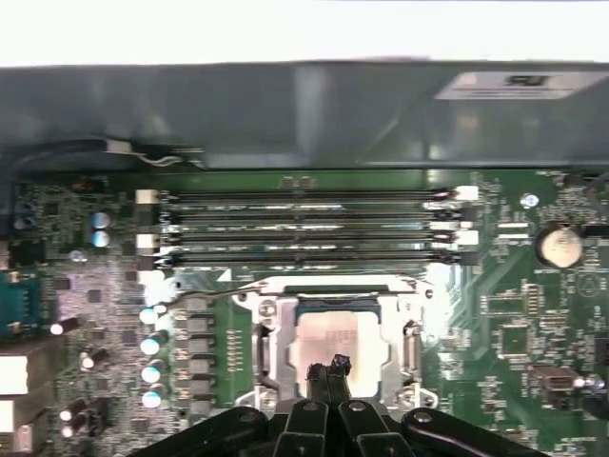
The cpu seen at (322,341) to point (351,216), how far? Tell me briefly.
Best guess: 6.4 centimeters.
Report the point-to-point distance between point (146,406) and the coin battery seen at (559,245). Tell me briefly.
Looks like 22.6 centimeters.
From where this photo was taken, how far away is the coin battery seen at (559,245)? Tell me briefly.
About 18.9 centimeters from the camera.
